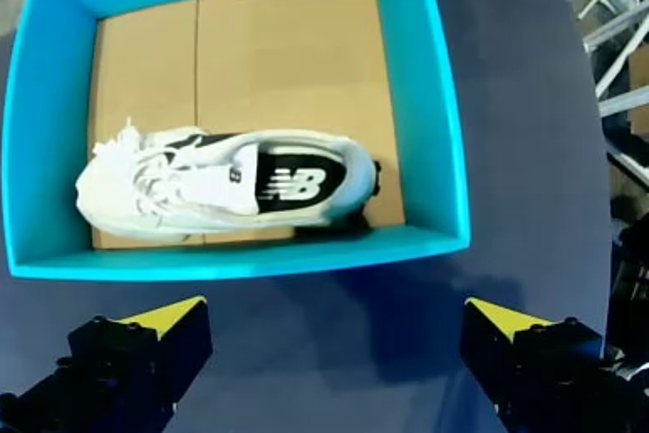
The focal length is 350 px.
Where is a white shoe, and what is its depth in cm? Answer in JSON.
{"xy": [228, 180], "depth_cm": 25.2}
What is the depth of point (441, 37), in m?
0.236
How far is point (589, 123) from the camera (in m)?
0.397
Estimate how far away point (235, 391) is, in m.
0.337
